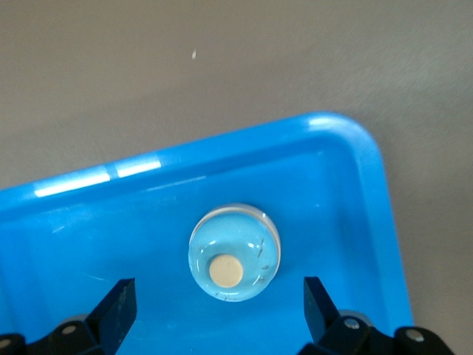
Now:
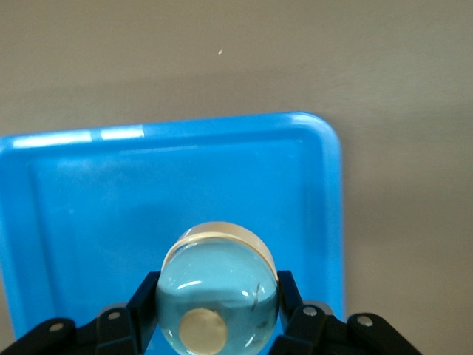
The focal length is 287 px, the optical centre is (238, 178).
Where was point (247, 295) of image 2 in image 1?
moved
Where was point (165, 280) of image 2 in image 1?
moved
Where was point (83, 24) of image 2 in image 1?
[28, 53]
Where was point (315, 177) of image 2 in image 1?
[350, 199]
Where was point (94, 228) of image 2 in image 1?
[74, 302]
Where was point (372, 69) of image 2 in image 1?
[406, 37]
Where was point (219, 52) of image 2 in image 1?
[193, 55]
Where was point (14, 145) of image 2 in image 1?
out of view
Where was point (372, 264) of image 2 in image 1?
[455, 311]
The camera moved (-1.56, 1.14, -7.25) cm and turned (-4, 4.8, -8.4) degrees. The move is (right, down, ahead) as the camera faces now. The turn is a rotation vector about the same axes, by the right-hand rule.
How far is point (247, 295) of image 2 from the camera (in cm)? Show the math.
Same point in image 1: it moved, so can't triangulate
Depth by eye ≈ 11.9 cm
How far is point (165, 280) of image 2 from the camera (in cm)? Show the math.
Same point in image 1: it moved, so can't triangulate
Depth by eye ≈ 12.7 cm
